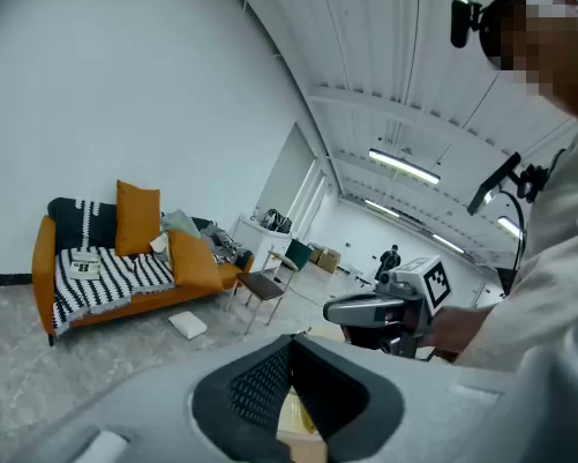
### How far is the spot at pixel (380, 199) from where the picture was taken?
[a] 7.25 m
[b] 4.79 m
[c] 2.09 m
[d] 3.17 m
b

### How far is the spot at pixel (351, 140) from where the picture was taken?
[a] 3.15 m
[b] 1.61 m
a

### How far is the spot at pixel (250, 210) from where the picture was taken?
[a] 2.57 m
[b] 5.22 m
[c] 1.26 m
a

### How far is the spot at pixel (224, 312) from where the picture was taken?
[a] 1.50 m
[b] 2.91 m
a

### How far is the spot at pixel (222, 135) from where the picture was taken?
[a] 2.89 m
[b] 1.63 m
b

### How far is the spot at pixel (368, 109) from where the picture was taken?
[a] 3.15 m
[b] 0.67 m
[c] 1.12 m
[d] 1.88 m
d

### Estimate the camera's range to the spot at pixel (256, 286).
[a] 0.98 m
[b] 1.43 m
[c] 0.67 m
b

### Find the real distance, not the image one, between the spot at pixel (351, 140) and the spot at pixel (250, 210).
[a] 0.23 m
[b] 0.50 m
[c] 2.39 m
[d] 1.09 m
c

